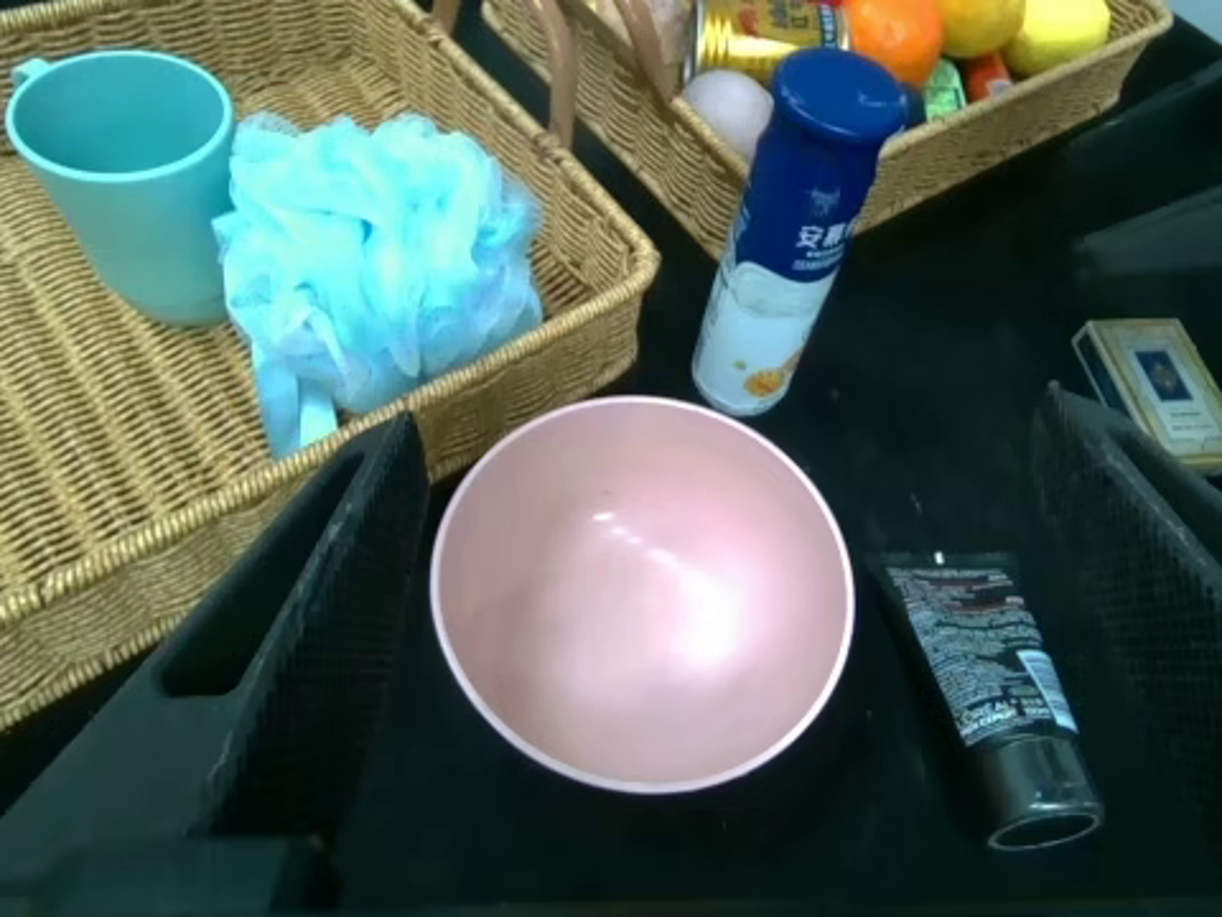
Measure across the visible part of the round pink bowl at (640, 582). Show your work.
Actual size: about 14.7 cm
Opposite edges: (496, 448), (790, 742)
Size in pixels = sqrt((790 - 496)^2 + (742 - 448)^2) = 416 px
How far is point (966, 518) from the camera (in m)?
0.404
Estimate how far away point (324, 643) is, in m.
0.086
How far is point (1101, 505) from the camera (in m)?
0.102
